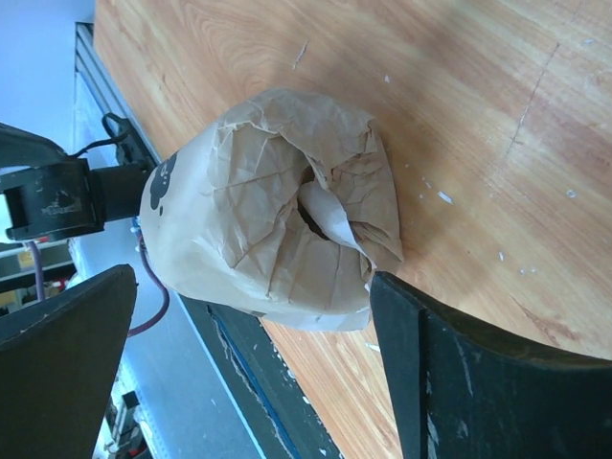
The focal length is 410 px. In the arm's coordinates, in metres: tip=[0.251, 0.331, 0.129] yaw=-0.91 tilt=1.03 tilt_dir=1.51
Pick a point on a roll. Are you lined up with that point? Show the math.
Roll: at (268, 210)
Where the gripper would land if lowered straight down: (359, 243)
Offset right in the image ≈ -0.018 m
Offset up in the image ≈ 0.018 m
Image right, in the arm's axes = (cos(yaw), sin(yaw)) = (cos(-0.91), sin(-0.91)) = (0.614, -0.790)
Image up, in the arm's axes = (-sin(yaw), cos(yaw)) = (0.790, 0.614)
Move = offset right × image right + offset up × image up = -0.018 × (0.614, -0.790) + 0.018 × (0.790, 0.614) = (0.003, 0.025) m
New position = tip + move = (0.251, 0.331) + (0.003, 0.025) = (0.254, 0.356) m
Length of the move = √(0.003² + 0.025²) = 0.025 m
Lined up (within 0.02 m)? 0.025 ≥ 0.02, so no
